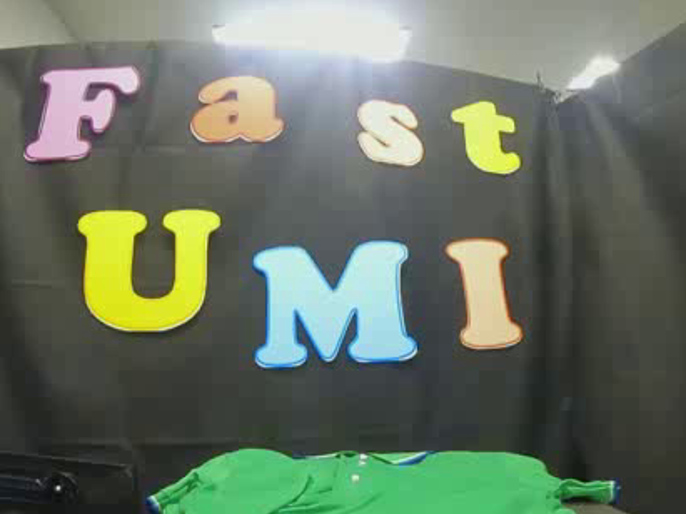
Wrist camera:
Give me the depth of pixel [603, 364].
Answer:
Somewhere near 108.9 cm.
Of pixel [576, 396] and pixel [301, 161], which is a longer way from the camera?
Answer:
Pixel [301, 161], I'd say.
Give me the depth of pixel [569, 476].
Answer:
I'd estimate 106.4 cm.
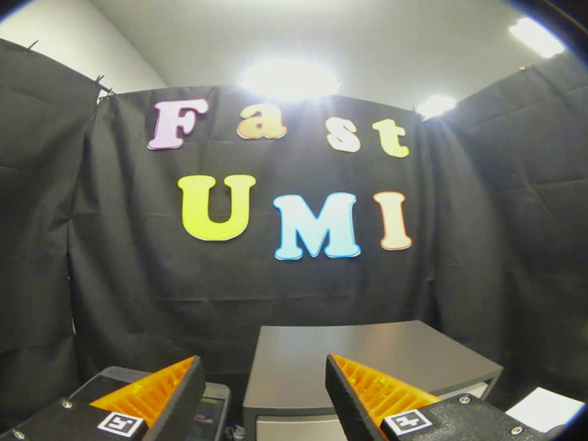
Give me the depth of pixel [224, 232].
Answer:
Somewhere near 103.6 cm.
Of pixel [251, 159] and pixel [154, 315], which is a longer way from the camera?
Answer:
Pixel [251, 159], I'd say.
Give me the depth of pixel [477, 295].
Answer:
I'd estimate 82.4 cm.
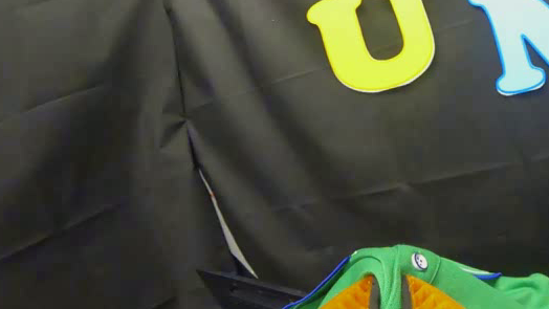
Give me the depth of pixel [147, 68].
Answer:
Somewhere near 102.8 cm.
Of pixel [214, 242] and pixel [305, 60], which is a longer way from the camera?
Answer:
Pixel [214, 242], I'd say.
Give me the depth of pixel [364, 66].
Answer:
I'd estimate 79.2 cm.
